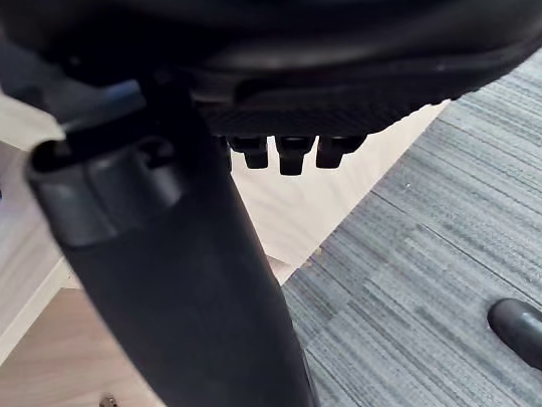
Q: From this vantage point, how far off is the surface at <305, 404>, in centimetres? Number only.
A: 8.2
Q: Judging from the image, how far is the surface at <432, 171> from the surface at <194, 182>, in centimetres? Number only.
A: 62.2
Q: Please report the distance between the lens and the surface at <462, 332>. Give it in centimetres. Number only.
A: 49.3
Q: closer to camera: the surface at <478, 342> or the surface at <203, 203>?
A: surface at <203, 203>
